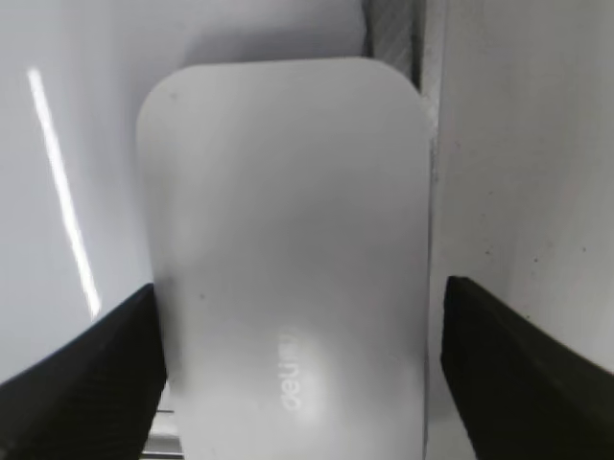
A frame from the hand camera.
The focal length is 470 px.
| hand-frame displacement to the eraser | left: 0.004 m, then up: 0.020 m, then back: 0.008 m |
